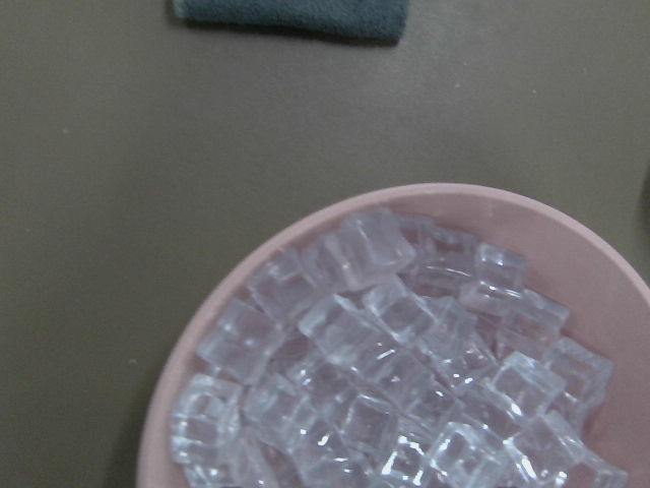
From the viewpoint of this photo, the spot at (511, 424) is 201 millimetres away.
Out of the spot at (469, 253) and the spot at (287, 177), closest to the camera is the spot at (469, 253).
In camera coordinates, the spot at (574, 247) has a depth of 178 millimetres.
The scene depth at the spot at (446, 237) is 198 millimetres.
Measured from the camera, the closer of the spot at (630, 77) and the spot at (472, 357) is the spot at (472, 357).
